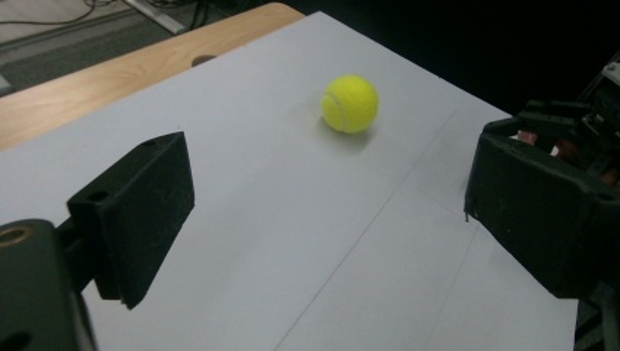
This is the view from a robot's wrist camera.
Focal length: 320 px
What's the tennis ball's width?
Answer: ~6.2 cm
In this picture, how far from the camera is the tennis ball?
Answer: ~34.5 cm
